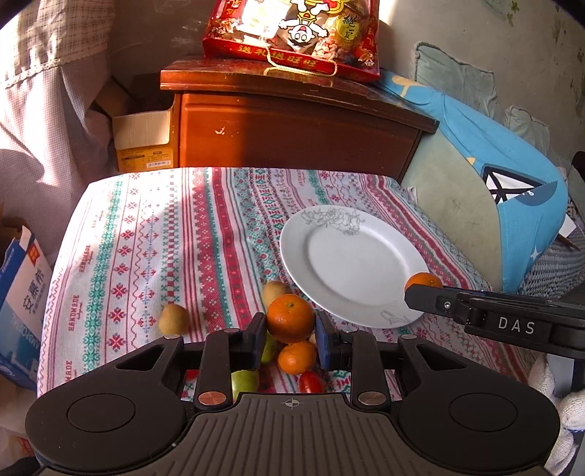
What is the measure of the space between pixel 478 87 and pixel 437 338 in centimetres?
93.3

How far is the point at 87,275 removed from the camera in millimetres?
233

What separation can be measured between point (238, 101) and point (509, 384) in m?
0.424

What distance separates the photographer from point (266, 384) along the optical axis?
211mm

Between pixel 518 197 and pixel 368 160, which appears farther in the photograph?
pixel 368 160

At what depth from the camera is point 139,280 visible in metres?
0.250

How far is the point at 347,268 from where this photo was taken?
1.079ft

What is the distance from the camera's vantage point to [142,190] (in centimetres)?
34.4

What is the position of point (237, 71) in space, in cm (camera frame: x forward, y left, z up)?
(32.2, 8.0, 25.8)

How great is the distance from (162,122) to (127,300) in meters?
0.382

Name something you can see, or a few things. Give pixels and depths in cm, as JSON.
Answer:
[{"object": "striped tablecloth", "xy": [146, 234], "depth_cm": 29.8}, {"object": "red snack bag", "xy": [292, 33], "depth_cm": 43.2}, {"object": "white plate", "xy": [350, 264], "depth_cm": 33.6}, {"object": "green fruit", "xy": [244, 381], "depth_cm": 18.9}, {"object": "cherry tomato", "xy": [311, 383], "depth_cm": 20.6}, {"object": "wooden cabinet", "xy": [292, 132], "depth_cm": 41.5}]

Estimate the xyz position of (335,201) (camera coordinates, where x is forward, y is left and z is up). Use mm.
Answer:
(441, -68, 85)

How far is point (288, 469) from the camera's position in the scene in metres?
0.039

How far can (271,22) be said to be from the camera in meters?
0.408

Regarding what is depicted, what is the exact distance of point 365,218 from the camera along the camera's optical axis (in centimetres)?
40.2

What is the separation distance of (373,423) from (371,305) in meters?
0.253

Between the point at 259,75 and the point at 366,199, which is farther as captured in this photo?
the point at 366,199

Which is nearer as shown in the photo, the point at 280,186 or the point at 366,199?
the point at 280,186
